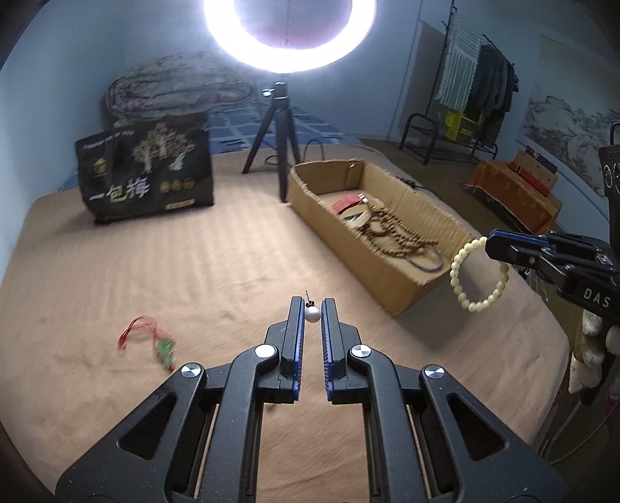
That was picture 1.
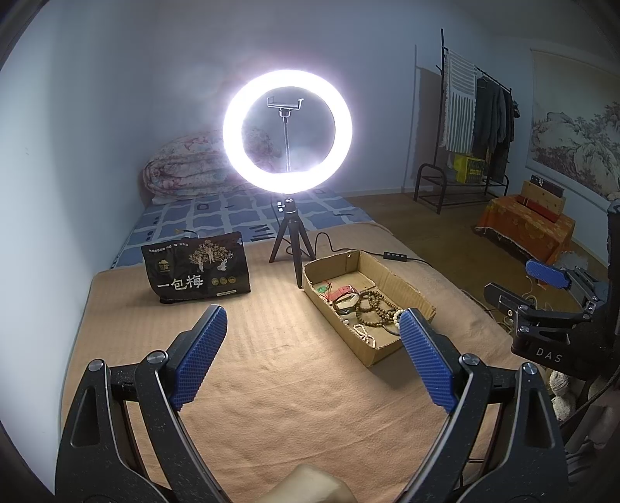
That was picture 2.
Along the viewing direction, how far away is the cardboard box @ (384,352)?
34.9 centimetres

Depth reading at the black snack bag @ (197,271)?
48.0 centimetres

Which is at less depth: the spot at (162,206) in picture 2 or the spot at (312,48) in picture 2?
the spot at (162,206) in picture 2

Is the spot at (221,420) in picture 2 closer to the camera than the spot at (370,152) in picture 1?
yes

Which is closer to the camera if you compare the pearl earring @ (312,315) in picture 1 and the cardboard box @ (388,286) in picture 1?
the pearl earring

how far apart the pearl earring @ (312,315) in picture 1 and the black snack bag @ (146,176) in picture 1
32.5 centimetres

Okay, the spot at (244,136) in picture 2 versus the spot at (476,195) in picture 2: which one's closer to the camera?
the spot at (244,136) in picture 2

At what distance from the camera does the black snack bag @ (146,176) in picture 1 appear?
28.6 centimetres

